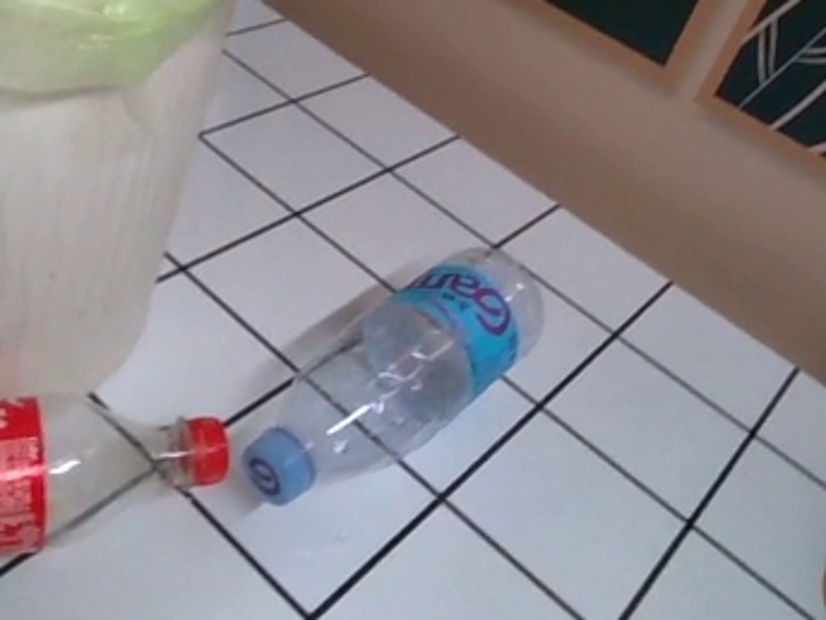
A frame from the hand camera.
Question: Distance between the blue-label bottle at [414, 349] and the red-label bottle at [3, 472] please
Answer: Approximately 20.0 cm

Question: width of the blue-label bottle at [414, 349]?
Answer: Approximately 6.8 cm

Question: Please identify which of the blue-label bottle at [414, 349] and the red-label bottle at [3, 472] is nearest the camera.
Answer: The red-label bottle

